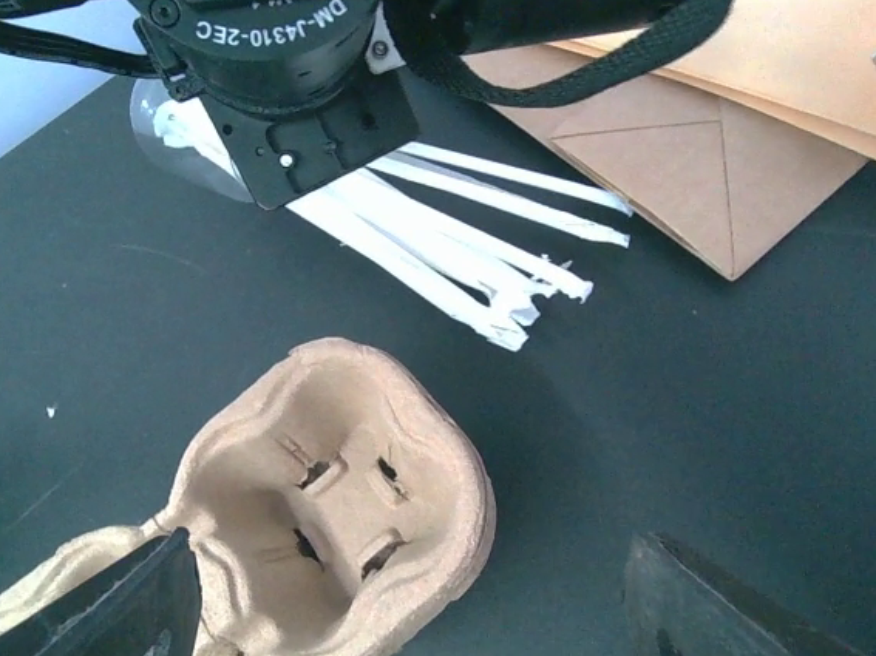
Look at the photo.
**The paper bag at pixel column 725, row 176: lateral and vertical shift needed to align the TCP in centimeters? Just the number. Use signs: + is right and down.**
14.7, -2.5

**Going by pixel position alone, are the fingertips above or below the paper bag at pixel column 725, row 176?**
below

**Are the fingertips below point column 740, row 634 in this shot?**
no

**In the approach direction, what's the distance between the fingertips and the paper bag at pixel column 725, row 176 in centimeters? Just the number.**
21.8

